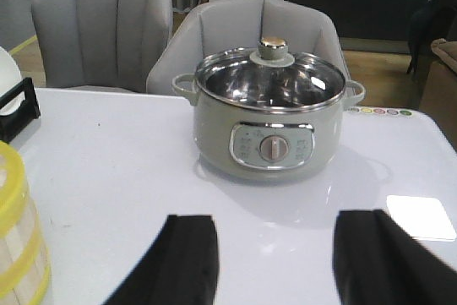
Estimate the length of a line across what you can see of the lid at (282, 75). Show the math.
Physical size: about 23.1 cm
Edges: (200, 65), (345, 84)
Size in the image = sqrt((345 - 200)^2 + (84 - 65)^2) = 146 px
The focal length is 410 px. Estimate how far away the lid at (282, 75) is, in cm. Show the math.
Distance = focal length * physical size / size in the image = 410 * 23.1 / 146 = 64.9 cm
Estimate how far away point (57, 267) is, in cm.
48.7
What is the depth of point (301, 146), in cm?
59.0
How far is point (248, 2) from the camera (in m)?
1.006
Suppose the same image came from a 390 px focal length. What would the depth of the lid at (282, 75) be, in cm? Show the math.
Distance = focal length * physical size / size in the image = 390 * 23.1 / 146 = 61.7 cm
